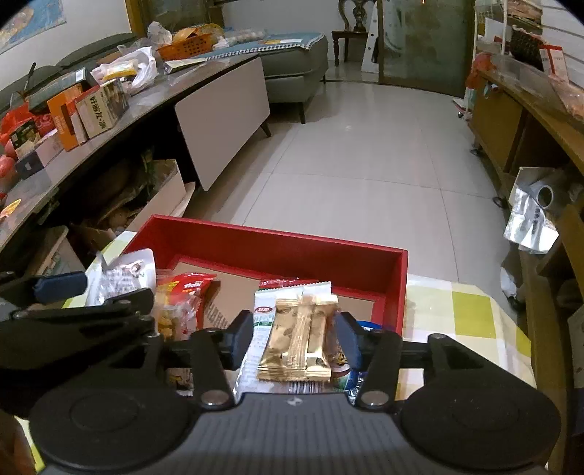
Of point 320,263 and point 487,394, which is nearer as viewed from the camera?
point 487,394

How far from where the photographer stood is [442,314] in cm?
24.5

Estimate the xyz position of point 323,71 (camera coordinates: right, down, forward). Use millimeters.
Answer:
(180, -1119, 1387)

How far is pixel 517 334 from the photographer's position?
235mm

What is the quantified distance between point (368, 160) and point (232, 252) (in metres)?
0.804

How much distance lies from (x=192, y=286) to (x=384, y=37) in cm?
225.7

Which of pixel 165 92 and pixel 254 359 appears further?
pixel 165 92

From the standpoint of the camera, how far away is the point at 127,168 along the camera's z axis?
54.7 cm

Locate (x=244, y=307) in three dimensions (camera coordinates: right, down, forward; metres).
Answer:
(-0.051, 0.054, 0.275)

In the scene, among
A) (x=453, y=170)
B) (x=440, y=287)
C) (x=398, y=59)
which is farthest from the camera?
(x=398, y=59)

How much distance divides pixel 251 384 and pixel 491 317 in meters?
0.254

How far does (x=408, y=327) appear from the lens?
0.241 m

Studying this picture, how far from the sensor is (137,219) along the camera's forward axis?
1.666ft

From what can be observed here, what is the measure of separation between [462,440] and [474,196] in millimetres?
952

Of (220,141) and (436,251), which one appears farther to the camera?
(220,141)

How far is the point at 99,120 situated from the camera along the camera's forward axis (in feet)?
1.246

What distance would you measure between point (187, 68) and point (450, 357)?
3.904ft

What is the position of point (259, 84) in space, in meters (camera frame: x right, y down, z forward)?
(-0.135, -0.659, 0.908)

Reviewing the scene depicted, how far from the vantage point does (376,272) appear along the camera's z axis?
244 millimetres

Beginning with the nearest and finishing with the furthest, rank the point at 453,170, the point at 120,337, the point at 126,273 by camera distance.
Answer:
the point at 120,337
the point at 126,273
the point at 453,170

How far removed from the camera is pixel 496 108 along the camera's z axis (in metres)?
0.622

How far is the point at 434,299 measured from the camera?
258 millimetres
